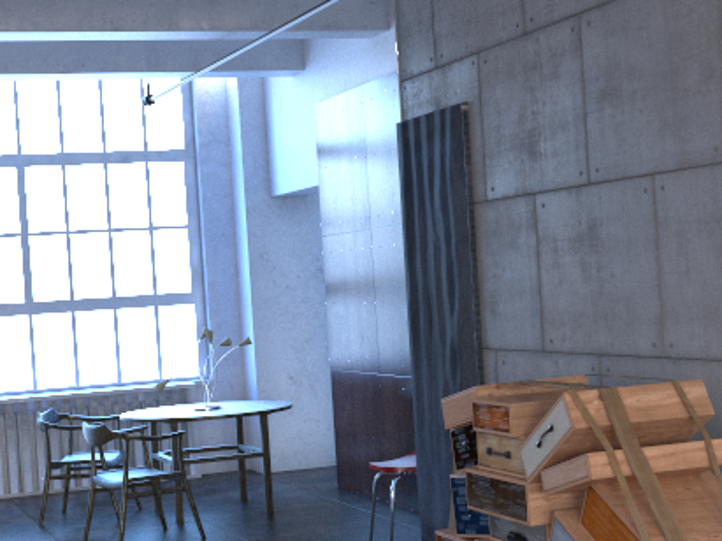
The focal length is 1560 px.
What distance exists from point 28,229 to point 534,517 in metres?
9.41

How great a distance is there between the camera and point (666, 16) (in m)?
5.74

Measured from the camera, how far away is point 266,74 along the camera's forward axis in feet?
43.1

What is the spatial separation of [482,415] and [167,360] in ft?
29.5

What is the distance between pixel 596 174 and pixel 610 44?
1.73 feet

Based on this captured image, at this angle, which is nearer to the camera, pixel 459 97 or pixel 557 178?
pixel 557 178

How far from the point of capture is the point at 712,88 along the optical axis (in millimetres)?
5483

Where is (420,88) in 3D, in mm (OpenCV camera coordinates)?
(304, -926, 7972)

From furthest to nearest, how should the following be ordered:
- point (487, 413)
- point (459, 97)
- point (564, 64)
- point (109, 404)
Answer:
point (109, 404) → point (459, 97) → point (564, 64) → point (487, 413)

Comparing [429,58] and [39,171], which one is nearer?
[429,58]

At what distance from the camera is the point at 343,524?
10.8 metres

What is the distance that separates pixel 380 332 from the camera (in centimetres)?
1160

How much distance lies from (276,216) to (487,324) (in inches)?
274

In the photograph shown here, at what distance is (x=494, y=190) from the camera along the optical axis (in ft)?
23.7

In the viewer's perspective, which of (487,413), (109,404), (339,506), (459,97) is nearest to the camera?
(487,413)

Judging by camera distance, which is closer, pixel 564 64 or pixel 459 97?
pixel 564 64

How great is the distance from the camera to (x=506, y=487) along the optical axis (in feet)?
17.8

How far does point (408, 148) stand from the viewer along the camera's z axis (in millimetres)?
8089

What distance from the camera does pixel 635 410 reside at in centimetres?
502

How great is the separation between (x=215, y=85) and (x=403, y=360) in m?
4.31

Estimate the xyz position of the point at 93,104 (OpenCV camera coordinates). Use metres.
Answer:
(-2.42, -1.50, 14.13)

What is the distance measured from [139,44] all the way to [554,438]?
27.0 ft

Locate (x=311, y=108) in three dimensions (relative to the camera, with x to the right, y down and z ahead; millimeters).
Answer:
(-408, -1340, 12901)
